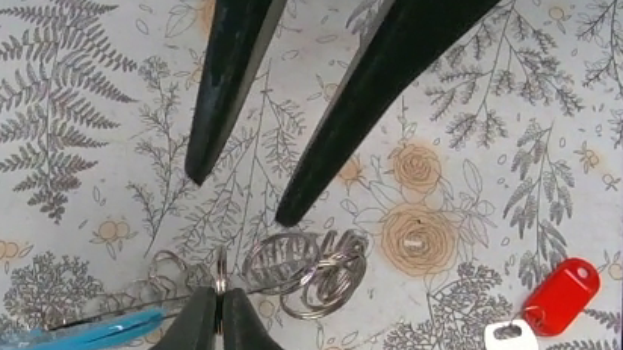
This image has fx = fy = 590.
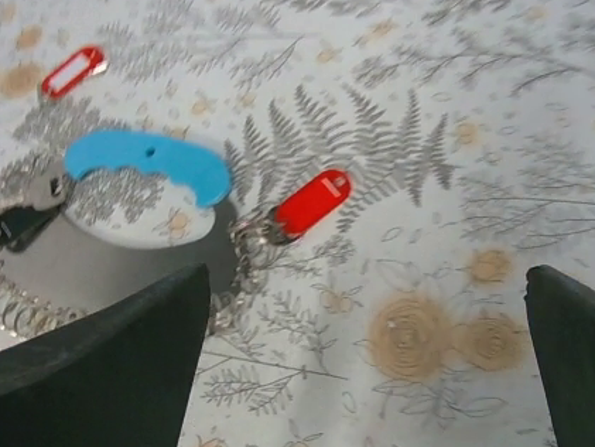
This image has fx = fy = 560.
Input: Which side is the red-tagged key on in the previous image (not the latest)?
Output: right
